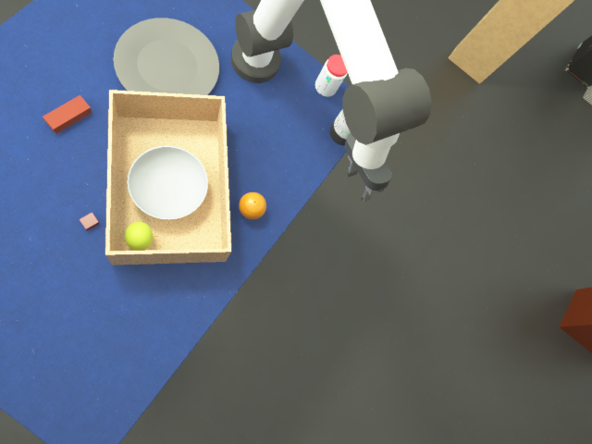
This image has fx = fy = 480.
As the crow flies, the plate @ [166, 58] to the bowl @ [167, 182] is 1.1 ft.
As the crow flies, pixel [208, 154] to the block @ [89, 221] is 1.1 ft.
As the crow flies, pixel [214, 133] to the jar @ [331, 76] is 1.1 ft.
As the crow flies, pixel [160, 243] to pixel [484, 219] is 6.2 ft.
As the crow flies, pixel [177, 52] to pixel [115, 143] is 1.1 ft.
